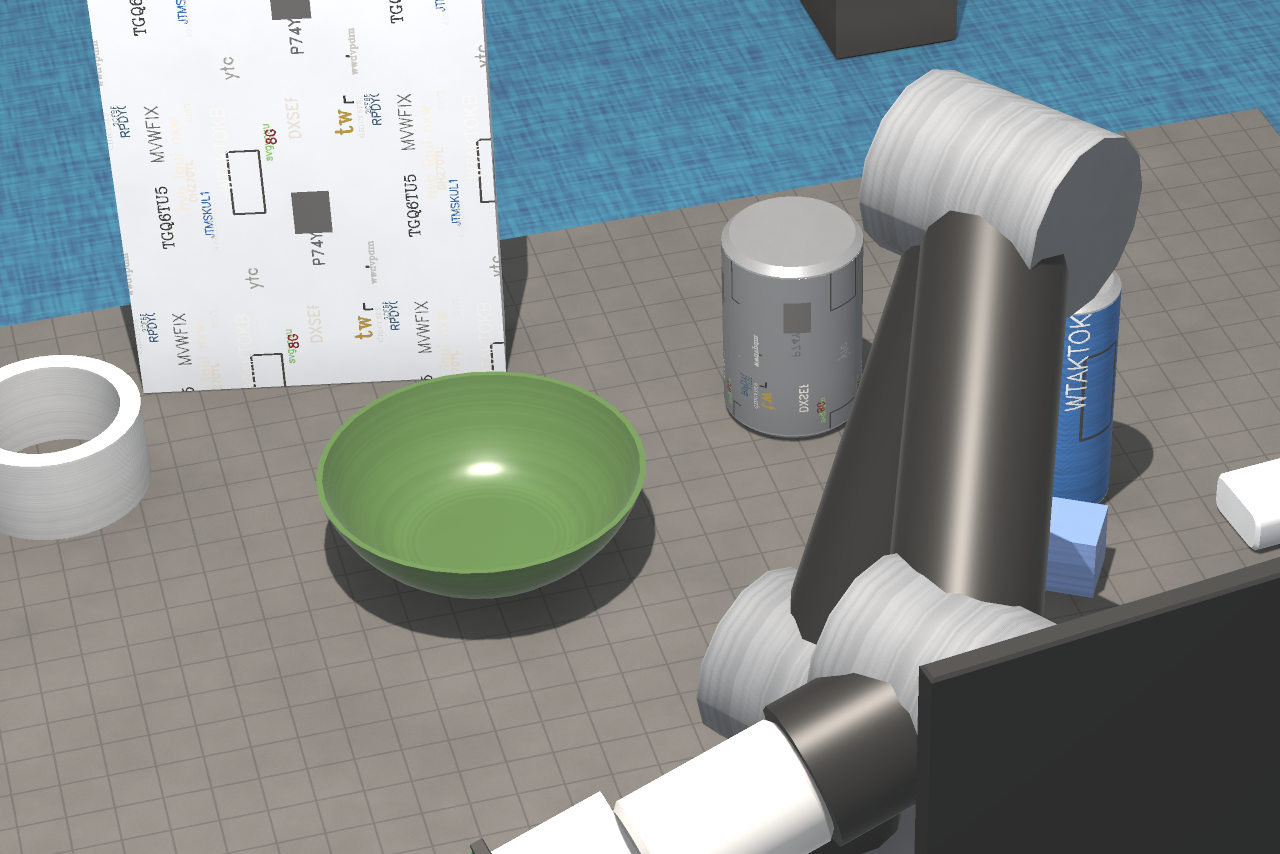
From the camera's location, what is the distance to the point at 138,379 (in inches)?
74.98

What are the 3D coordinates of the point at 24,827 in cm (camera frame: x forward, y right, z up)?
(162.2, -28.8, -18.7)

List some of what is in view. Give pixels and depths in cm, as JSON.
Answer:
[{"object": "cube", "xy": [1076, 546], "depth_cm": 171.5}, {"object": "bowl", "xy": [481, 482], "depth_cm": 181.2}]

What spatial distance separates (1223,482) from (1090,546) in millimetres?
98

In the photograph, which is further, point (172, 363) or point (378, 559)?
point (172, 363)

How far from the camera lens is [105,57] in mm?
1765

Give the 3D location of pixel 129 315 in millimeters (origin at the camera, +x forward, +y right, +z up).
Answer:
(1954, -288, 63)

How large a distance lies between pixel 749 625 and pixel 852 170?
183.2 centimetres

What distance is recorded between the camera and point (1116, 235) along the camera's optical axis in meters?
1.467

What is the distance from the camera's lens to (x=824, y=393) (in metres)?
1.826

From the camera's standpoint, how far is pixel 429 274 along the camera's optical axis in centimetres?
185.4

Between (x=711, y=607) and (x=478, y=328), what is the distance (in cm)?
23.7

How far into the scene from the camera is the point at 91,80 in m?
3.475

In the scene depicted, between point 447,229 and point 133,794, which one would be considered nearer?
point 133,794

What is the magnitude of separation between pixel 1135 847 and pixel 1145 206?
40.37 inches

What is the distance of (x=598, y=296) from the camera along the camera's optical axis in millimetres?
1955

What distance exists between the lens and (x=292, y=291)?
6.092 ft

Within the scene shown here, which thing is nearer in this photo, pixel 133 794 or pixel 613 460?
pixel 133 794
